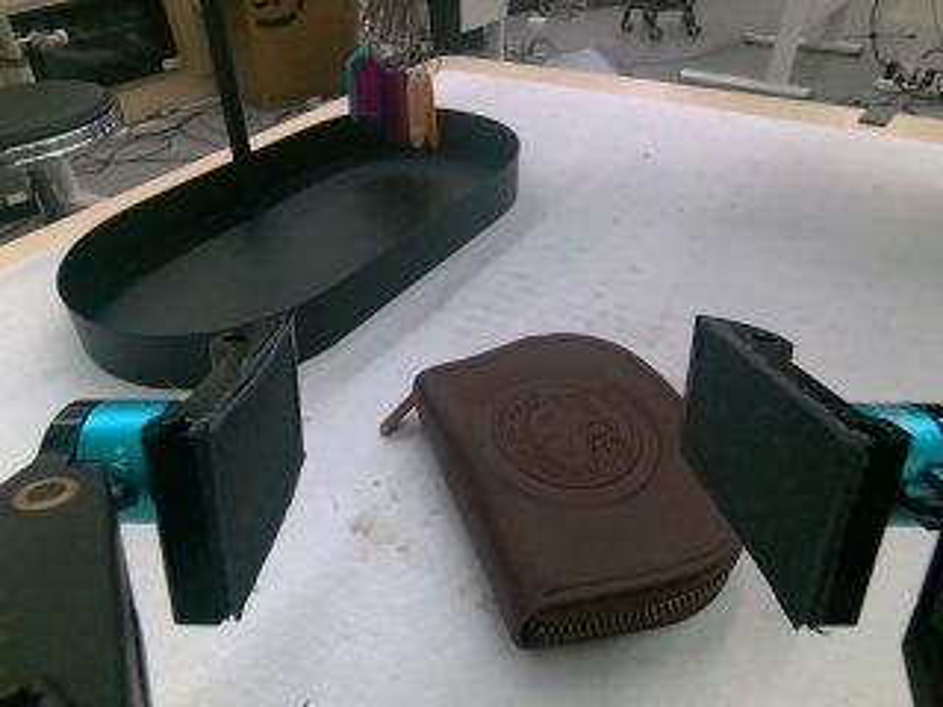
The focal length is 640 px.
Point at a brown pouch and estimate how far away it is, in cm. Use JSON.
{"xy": [552, 413], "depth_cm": 21.8}
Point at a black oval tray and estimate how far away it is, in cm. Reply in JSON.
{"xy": [305, 231], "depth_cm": 38.7}
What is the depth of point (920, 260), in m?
0.332
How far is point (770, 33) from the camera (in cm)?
290.9
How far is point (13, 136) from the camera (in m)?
0.929
